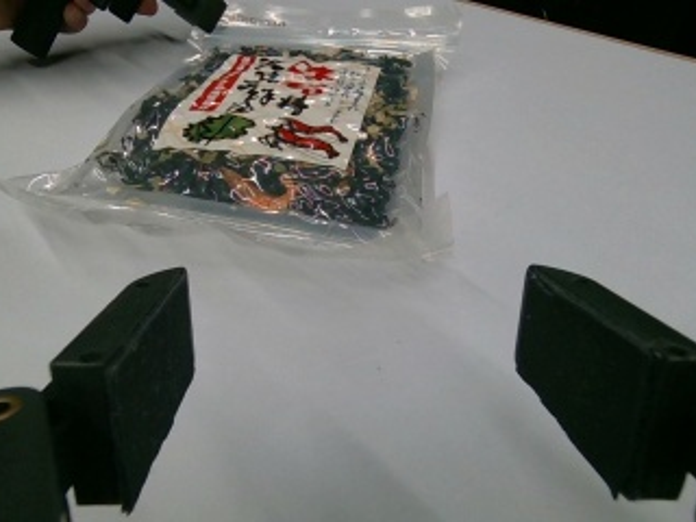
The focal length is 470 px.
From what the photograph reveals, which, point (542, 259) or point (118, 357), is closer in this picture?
point (118, 357)

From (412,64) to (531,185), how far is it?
0.407 ft

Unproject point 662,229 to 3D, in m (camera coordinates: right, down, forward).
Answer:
(0.138, -0.014, 0.218)

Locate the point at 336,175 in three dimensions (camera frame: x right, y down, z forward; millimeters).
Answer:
(-6, -39, 214)

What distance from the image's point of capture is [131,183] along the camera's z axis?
213 mm

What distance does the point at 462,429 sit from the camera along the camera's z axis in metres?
0.144

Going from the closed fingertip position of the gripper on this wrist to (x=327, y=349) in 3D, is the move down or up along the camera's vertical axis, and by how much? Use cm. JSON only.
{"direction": "down", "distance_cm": 2.4}

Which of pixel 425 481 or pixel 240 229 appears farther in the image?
pixel 240 229

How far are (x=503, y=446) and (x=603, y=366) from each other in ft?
0.235

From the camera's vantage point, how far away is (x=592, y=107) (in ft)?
1.003

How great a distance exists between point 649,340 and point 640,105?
0.295m

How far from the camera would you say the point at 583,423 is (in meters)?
0.084

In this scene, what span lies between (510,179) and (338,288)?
0.116 metres

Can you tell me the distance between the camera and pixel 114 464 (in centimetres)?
6.3

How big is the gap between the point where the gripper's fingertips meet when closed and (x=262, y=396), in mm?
58

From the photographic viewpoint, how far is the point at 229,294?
0.178 meters

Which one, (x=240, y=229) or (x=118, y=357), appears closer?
(x=118, y=357)

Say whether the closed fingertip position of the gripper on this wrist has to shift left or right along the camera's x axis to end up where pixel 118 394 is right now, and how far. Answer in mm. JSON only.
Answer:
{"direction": "left", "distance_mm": 32}

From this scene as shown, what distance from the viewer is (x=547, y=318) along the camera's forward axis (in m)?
0.093

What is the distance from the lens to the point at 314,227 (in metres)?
0.195

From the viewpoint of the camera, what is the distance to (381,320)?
6.80 inches

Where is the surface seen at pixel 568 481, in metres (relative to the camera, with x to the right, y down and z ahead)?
(0.060, 0.061, 0.134)

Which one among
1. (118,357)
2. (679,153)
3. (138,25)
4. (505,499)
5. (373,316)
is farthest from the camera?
(138,25)

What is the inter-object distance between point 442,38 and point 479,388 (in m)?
0.289

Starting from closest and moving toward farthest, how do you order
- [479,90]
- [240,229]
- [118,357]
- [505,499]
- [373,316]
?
[118,357] < [505,499] < [373,316] < [240,229] < [479,90]

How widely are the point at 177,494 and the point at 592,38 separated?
44.0cm

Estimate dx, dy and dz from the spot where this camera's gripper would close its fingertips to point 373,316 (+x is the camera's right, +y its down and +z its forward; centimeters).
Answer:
(0.8, 1.4, 6.1)
